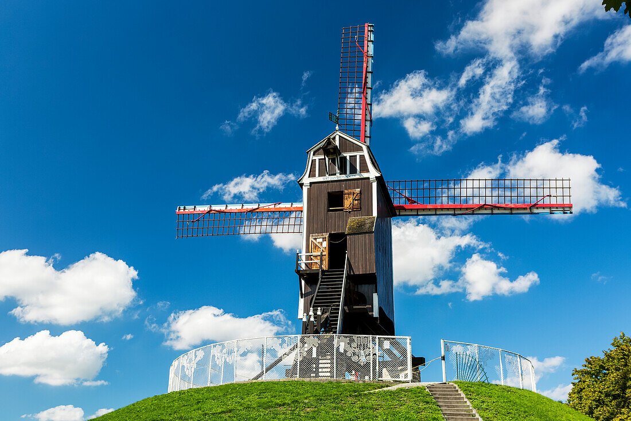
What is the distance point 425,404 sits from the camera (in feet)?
56.3

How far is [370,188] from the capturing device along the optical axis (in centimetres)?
2841

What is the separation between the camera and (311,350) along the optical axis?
2017 cm

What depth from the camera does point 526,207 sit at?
3434 centimetres

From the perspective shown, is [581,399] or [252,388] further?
[581,399]

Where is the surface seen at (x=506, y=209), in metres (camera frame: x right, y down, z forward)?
(11.89, -0.04, 34.56)

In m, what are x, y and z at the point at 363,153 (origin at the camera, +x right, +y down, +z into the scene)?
(2.56, -3.03, 29.33)

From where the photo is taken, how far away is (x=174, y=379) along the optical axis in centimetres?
2186

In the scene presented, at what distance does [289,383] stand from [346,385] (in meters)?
2.08

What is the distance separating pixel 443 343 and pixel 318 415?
5.63 meters

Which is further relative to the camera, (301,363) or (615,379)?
(615,379)

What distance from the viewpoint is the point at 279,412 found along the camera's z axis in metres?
16.7

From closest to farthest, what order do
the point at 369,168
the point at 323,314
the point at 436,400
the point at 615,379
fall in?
the point at 436,400, the point at 323,314, the point at 369,168, the point at 615,379

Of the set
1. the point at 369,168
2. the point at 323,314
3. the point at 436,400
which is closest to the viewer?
the point at 436,400

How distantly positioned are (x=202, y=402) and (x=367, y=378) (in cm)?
582

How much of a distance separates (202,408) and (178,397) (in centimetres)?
211

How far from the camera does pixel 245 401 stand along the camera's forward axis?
17.8m

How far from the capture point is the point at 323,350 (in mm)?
19953

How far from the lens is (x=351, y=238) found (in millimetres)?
27234

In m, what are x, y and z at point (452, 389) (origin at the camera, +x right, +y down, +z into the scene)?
(4.63, 6.05, 18.75)

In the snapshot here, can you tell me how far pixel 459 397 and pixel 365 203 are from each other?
12.2 meters

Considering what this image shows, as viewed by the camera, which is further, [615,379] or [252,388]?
[615,379]

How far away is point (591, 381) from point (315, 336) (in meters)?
26.2
